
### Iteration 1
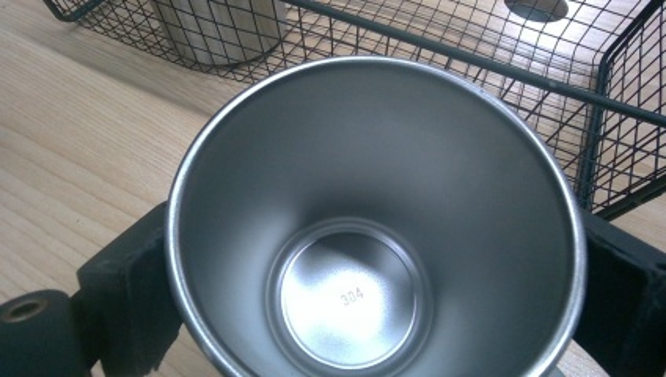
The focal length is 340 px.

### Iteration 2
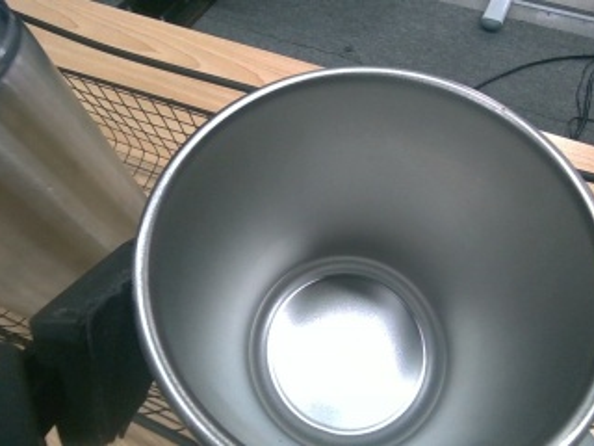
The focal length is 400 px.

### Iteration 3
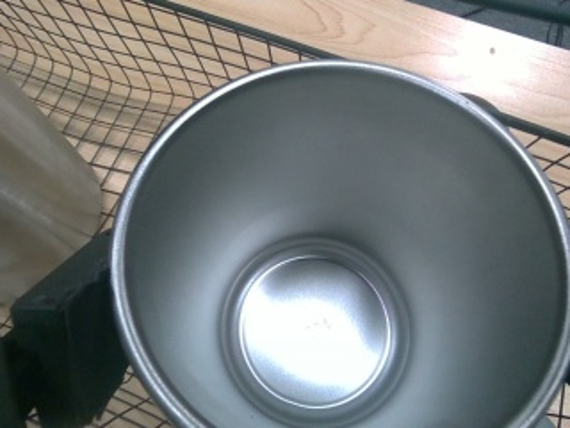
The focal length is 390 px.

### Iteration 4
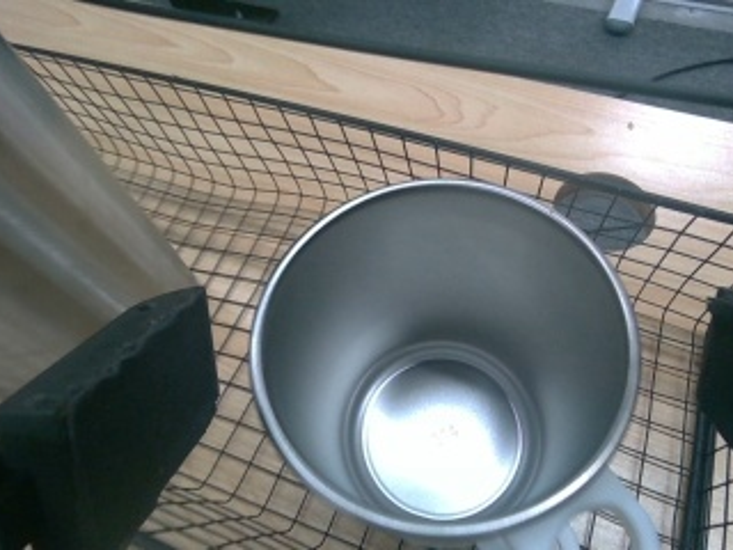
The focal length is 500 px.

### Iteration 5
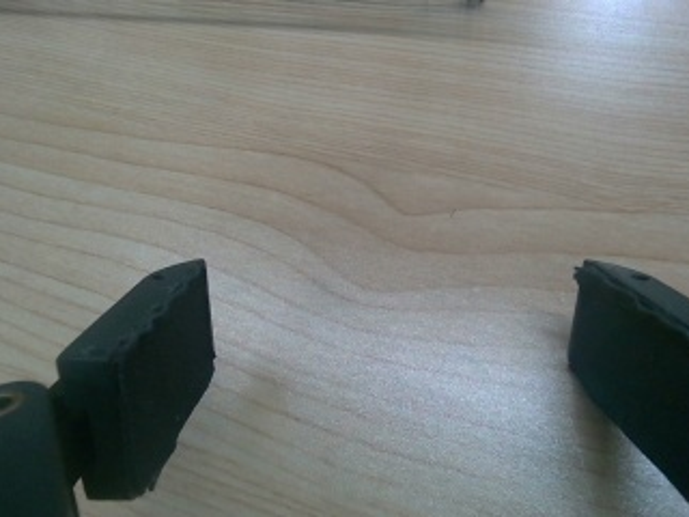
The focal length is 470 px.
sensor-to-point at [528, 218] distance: 12.3 centimeters
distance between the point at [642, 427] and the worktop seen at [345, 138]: 10.9 centimeters
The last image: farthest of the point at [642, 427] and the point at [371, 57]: The point at [371, 57]
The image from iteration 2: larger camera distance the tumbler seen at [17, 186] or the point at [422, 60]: The point at [422, 60]
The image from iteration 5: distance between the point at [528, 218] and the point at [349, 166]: 5.3 centimeters
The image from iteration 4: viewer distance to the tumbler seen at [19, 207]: 14.9 centimeters
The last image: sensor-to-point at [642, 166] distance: 12.6 centimeters
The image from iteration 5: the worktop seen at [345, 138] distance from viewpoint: 14.7 centimeters
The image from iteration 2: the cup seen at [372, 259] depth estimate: 11.1 centimeters
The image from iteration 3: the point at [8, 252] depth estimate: 15.3 centimeters
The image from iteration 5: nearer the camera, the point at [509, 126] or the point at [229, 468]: The point at [229, 468]
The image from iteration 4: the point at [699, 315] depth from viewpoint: 20.5 centimeters
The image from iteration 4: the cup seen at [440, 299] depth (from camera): 12.7 centimeters
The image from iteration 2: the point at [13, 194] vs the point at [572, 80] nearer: The point at [13, 194]
